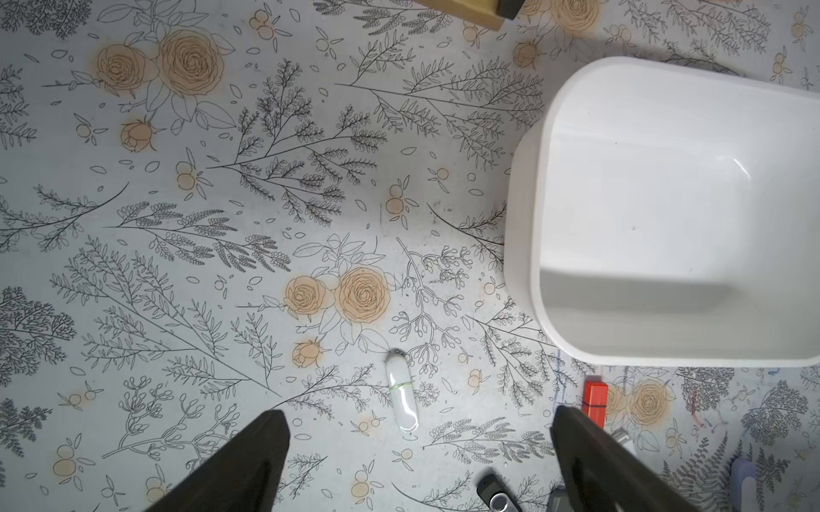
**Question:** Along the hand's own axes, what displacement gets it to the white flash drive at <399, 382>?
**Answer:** Left 0.8cm, down 8.5cm and forward 8.6cm

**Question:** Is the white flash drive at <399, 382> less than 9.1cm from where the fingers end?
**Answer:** No

